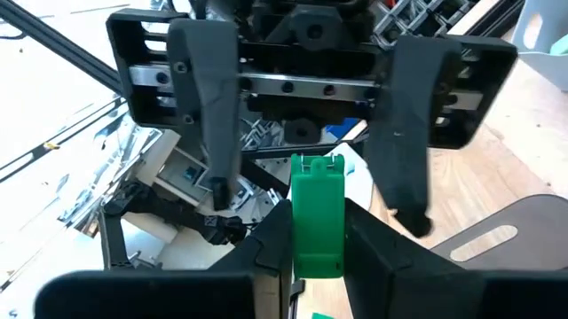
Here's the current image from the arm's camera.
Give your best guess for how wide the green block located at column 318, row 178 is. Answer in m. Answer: Probably around 0.016 meters.
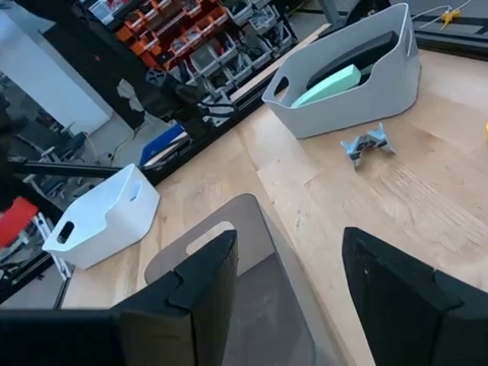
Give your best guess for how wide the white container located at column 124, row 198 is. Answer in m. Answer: Probably around 0.209 meters.
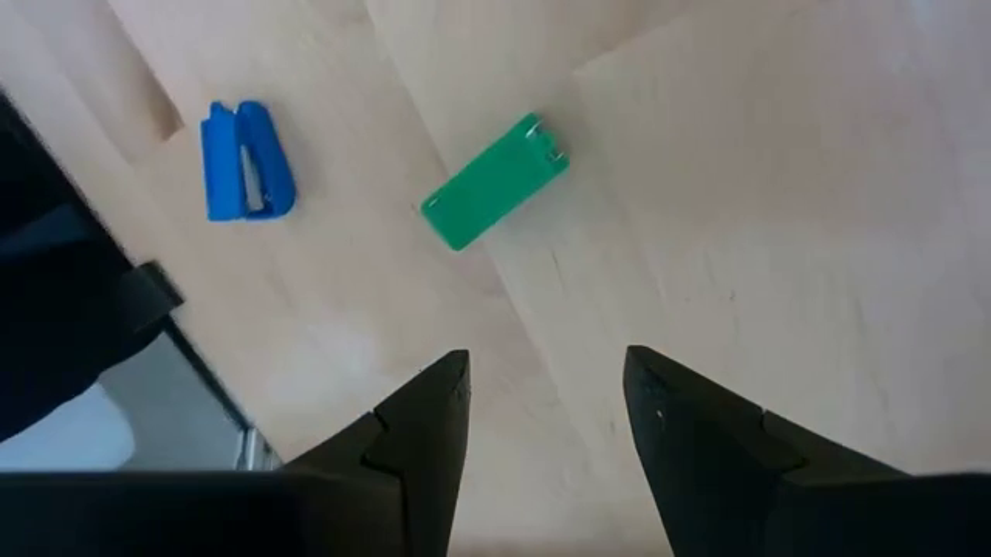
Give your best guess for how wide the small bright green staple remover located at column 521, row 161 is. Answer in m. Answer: Probably around 0.016 meters.
